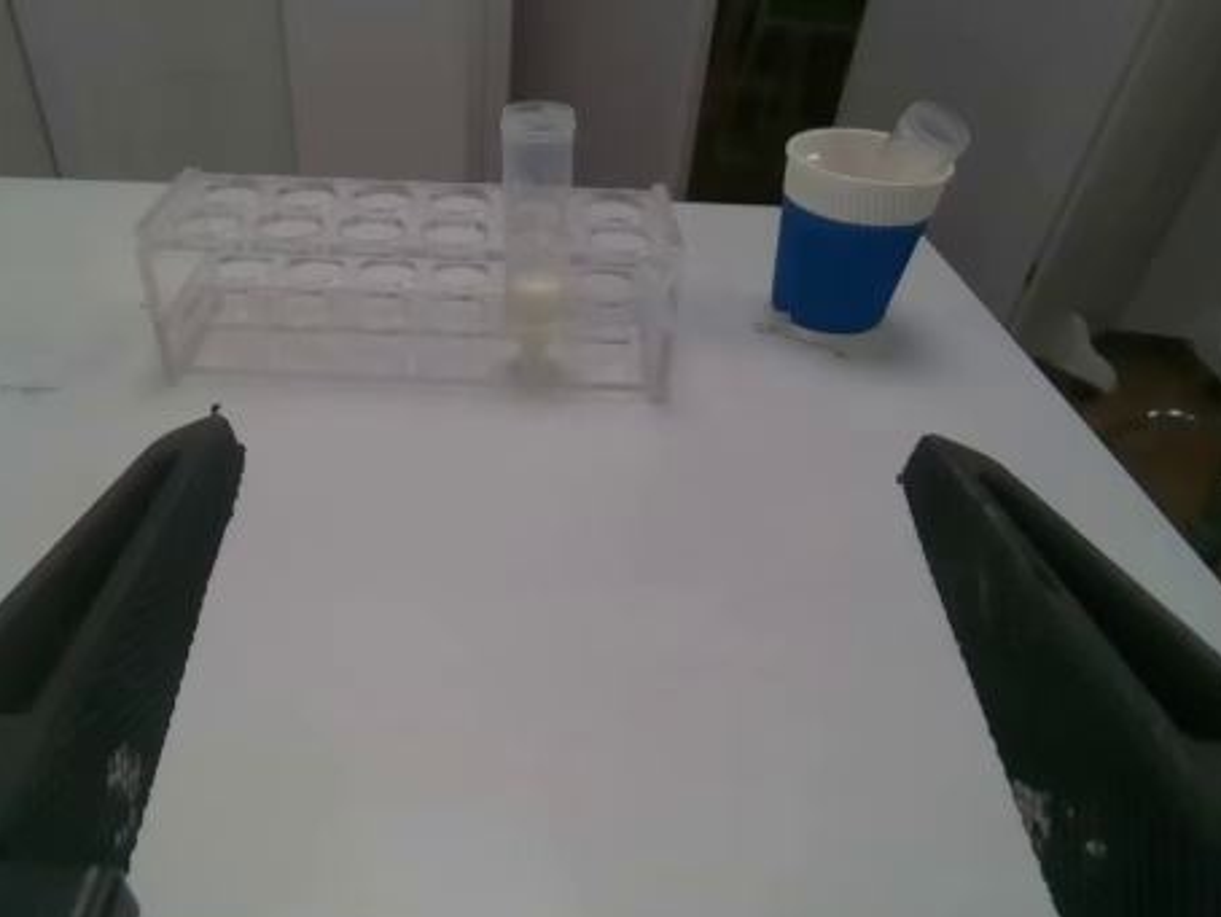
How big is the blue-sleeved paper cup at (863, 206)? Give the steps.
Real size ≈ 10.4 cm
Opposite edges: (847, 335), (873, 132)
Size in pixels = √((873 − 847)² + (335 − 132)²) = 205 px
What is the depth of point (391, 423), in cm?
39.2
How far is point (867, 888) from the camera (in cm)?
23.6
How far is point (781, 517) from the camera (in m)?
0.352
